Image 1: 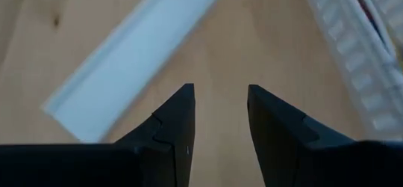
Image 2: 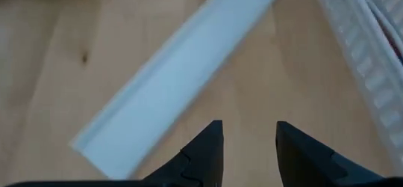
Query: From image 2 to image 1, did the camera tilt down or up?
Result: Down
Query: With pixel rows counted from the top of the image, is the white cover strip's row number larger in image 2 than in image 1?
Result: Yes
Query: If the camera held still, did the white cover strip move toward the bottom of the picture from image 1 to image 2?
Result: Yes
